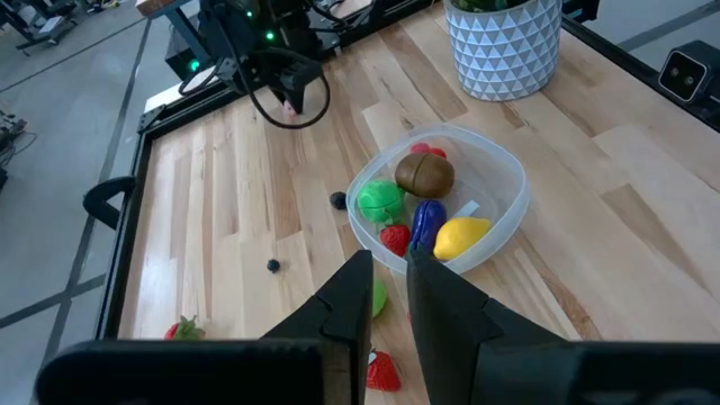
Input: Is the claim 'the container seen at <491, 187> is not on the left side of the photo' correct?
Output: Yes
Input: If only the left half of the picture were blacked out, would the white pot seen at <506, 41> be mostly blacked out too?
Output: No
